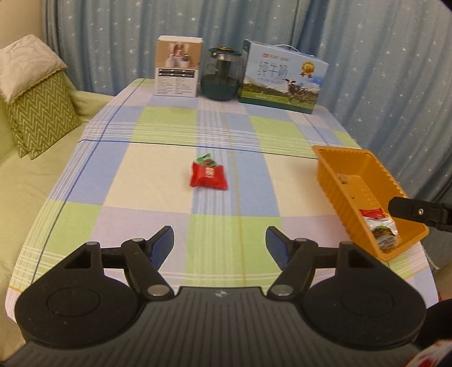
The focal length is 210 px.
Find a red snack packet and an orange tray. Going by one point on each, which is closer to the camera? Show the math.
Red snack packet: at (208, 174), depth ≈ 35.5 cm
Orange tray: at (371, 186), depth ≈ 43.2 cm
Compare the depths: 35.5 < 43.2
Closer: red snack packet
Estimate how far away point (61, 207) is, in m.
0.281
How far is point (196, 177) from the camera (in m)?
0.349
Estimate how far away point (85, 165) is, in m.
0.359
